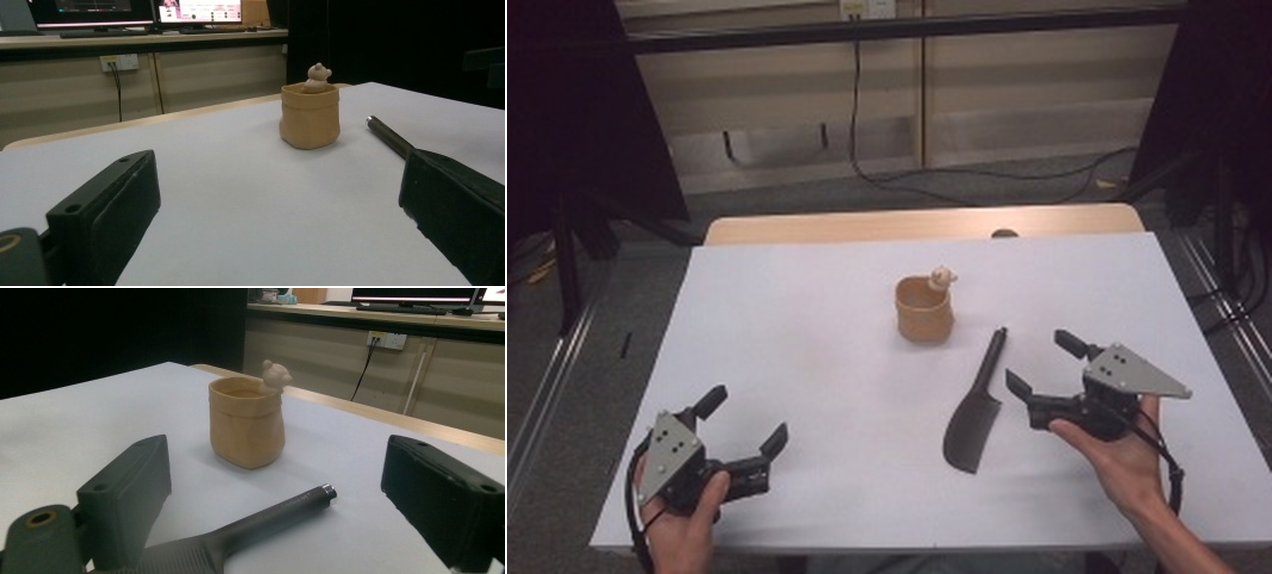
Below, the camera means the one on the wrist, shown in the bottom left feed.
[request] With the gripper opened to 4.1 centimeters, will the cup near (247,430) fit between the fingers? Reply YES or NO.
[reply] NO
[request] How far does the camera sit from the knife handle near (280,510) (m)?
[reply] 0.199 meters
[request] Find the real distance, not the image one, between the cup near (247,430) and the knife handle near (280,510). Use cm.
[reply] 8.3 centimeters
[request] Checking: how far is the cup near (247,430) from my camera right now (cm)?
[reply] 24.8 centimeters
